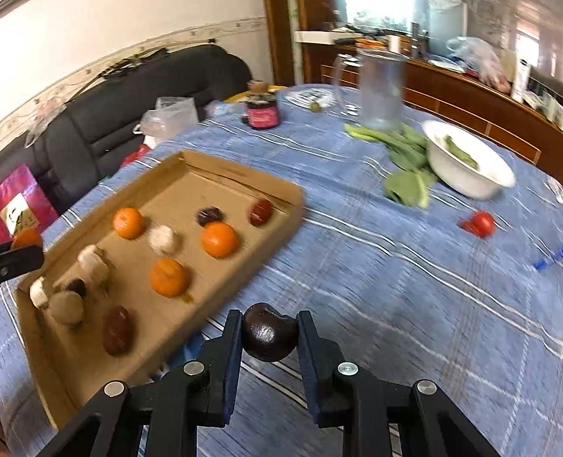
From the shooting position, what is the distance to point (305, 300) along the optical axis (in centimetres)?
21.1

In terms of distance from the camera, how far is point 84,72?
830 mm

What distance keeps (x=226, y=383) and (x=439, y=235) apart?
263 millimetres

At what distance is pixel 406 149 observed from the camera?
0.343 meters

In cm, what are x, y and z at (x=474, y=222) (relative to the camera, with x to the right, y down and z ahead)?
(22.3, -1.1, 24.6)

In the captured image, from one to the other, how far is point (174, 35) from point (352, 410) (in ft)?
5.195

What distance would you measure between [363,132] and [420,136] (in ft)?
0.321

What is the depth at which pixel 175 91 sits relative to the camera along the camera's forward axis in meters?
1.026

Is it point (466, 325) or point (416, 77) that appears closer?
point (466, 325)

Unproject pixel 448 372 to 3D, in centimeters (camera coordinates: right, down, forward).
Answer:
(13.4, 10.8, 15.3)

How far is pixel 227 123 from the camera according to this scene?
468 millimetres

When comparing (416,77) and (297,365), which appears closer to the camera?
(297,365)

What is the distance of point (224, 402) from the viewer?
0.060 meters

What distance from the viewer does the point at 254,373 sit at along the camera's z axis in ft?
0.555

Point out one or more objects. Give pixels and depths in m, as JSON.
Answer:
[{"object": "blue-clothed table", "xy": [399, 296], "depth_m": 0.205}, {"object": "dark fruit", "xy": [269, 333], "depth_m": 0.106}]

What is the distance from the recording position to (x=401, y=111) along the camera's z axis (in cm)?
37.2

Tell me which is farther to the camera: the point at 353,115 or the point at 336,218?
the point at 353,115

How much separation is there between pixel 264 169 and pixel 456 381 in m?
0.313
